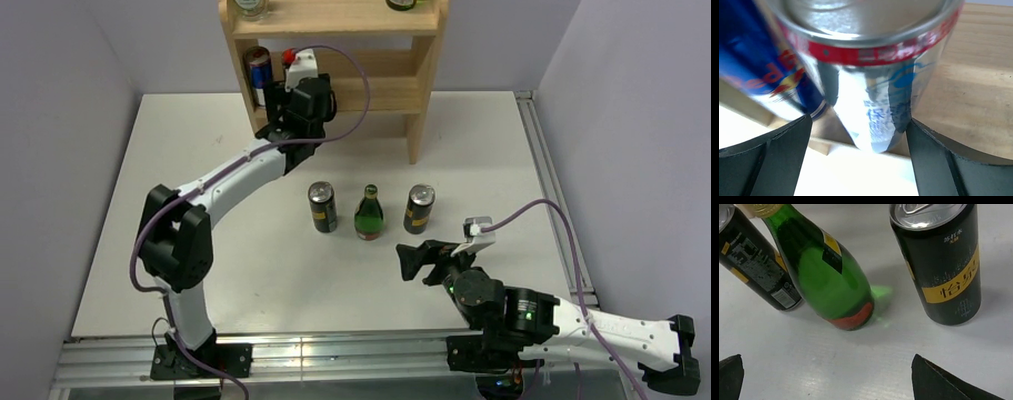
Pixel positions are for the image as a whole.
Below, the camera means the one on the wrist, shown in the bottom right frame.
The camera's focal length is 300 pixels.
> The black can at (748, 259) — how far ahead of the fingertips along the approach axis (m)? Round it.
around 0.18m
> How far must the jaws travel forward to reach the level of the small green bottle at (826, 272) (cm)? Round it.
around 13cm
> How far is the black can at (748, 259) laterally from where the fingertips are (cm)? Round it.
9cm left
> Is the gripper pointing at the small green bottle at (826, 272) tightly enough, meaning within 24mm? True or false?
false
